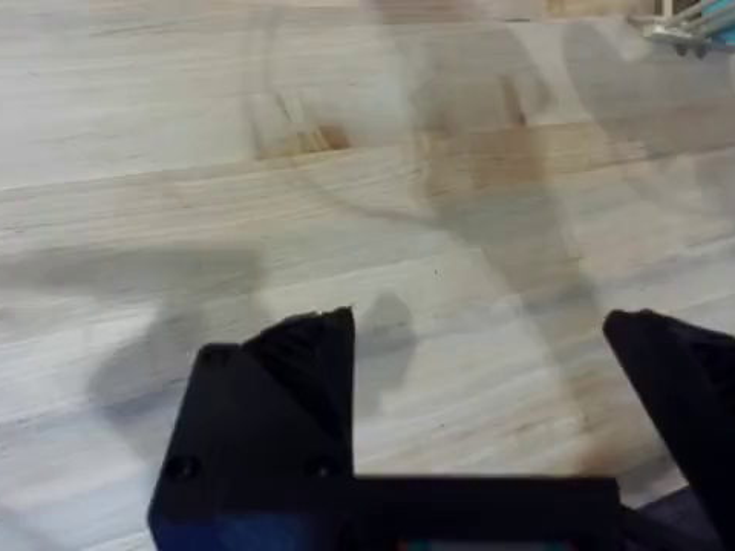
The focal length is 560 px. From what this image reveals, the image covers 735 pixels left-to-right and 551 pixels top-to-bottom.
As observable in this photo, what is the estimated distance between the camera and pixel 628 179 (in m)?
0.53

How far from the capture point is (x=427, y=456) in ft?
1.44

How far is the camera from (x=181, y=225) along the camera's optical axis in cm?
37.4

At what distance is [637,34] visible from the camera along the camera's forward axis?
1.761ft

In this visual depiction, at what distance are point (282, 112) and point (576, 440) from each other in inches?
14.63

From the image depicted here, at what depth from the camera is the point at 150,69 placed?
1.212 ft

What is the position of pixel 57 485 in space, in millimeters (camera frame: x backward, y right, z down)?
(-341, -193, 131)

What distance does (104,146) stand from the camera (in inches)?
14.07

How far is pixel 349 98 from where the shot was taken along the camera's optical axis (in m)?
0.42

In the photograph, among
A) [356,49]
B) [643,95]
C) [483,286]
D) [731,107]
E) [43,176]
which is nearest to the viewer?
[43,176]

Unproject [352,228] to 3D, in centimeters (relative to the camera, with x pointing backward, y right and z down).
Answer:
(-42.1, -1.1, -3.5)

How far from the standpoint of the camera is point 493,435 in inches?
18.23

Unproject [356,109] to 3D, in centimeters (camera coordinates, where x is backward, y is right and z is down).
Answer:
(-42.5, -0.9, -12.6)

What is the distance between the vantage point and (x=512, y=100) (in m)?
0.48

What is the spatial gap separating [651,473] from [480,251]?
0.28 meters

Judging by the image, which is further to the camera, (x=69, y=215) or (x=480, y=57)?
(x=480, y=57)

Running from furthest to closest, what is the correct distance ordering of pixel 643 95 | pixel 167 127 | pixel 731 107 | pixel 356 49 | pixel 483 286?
pixel 731 107
pixel 643 95
pixel 483 286
pixel 356 49
pixel 167 127

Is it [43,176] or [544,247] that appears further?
[544,247]

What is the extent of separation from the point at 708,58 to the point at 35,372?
65.6 centimetres

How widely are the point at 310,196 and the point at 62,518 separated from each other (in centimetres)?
26.5

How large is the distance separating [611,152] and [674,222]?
0.10 m

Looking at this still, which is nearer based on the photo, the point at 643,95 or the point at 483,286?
the point at 483,286

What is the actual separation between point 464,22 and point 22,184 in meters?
0.35
